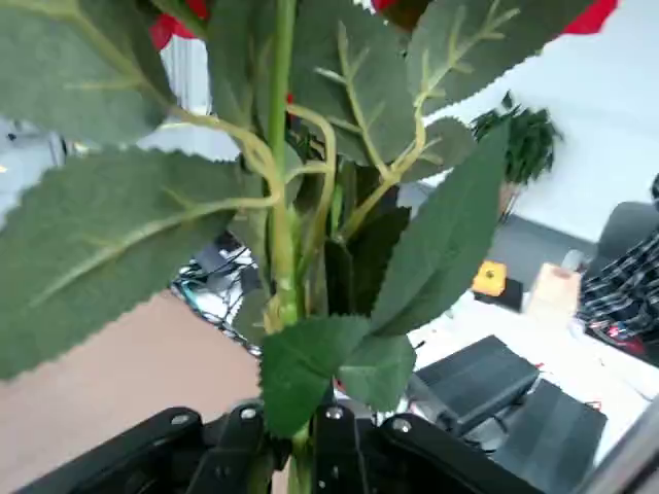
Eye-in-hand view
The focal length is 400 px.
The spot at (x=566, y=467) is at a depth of 23 inches.
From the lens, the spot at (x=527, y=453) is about 24 inches away.
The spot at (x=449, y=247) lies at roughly 4 inches from the camera.
